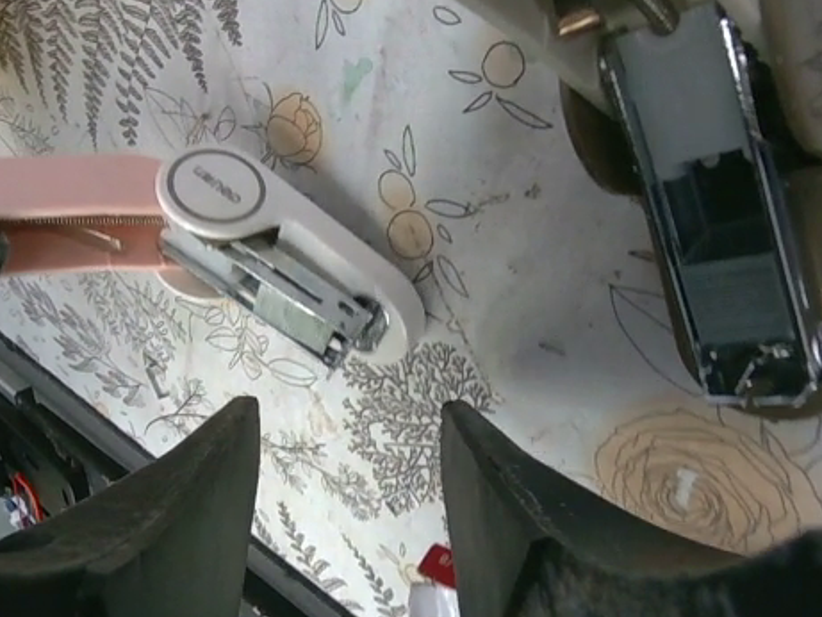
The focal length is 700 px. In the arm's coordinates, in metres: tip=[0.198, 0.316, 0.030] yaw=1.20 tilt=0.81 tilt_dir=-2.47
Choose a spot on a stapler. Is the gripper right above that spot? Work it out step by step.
Stapler: at (676, 18)
Going straight down, the gripper lands at: (423, 370)
Offset right in the picture ~ 0.051 m
Offset up in the picture ~ 0.081 m
Picture right, in the arm's axes = (cos(yaw), sin(yaw)) = (cos(1.20), sin(1.20)) = (0.362, 0.932)
Picture up, in the arm's axes = (-sin(yaw), cos(yaw)) = (-0.932, 0.362)
Move = offset right * picture right + offset up * picture up = 0.051 * (0.362, 0.932) + 0.081 * (-0.932, 0.362) = (-0.057, 0.077) m
Goal = tip + move = (0.198, 0.316) + (-0.057, 0.077) = (0.141, 0.393) m
Distance to move = sqrt((-0.057)**2 + 0.077**2) = 0.096 m
Lined up (within 0.02 m)? 0.096 >= 0.02, so no
